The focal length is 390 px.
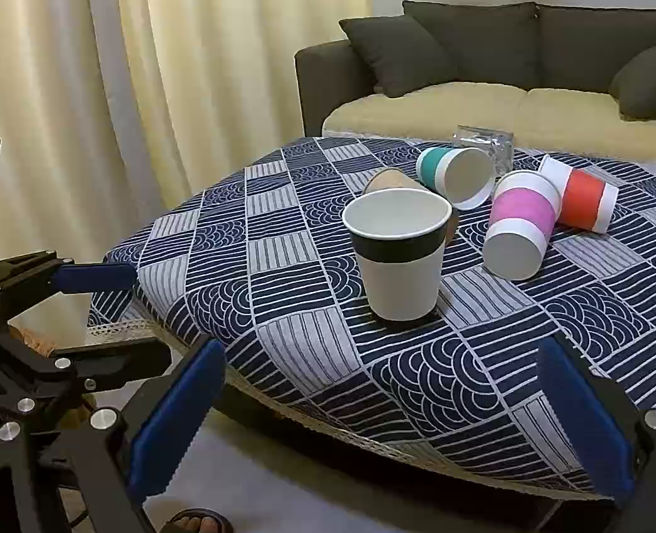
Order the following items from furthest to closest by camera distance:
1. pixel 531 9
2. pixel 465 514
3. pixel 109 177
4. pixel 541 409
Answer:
pixel 531 9 → pixel 109 177 → pixel 465 514 → pixel 541 409

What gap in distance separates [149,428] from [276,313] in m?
0.260

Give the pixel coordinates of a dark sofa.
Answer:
[508, 67]

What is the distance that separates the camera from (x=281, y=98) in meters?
1.321

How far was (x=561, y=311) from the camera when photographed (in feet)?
0.869

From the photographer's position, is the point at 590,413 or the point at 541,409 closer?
the point at 590,413

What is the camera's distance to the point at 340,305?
33.2cm

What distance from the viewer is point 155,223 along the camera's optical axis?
1.822 ft

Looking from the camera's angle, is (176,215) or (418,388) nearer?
(418,388)

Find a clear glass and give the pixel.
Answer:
(484, 141)

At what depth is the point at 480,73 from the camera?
3.914 ft

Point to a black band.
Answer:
[401, 255]

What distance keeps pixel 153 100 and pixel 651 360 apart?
112.4cm

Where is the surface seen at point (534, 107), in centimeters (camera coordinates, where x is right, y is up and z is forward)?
(57.2, 44.1, 90.4)

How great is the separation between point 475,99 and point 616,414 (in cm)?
113.5

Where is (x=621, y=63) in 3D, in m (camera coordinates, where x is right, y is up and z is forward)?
(0.960, 0.663, 0.872)

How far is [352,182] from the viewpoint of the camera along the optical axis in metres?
0.558

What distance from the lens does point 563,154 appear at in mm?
528

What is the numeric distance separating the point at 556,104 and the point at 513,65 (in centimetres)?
34.7

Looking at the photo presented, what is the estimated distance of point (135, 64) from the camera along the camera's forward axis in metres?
0.818
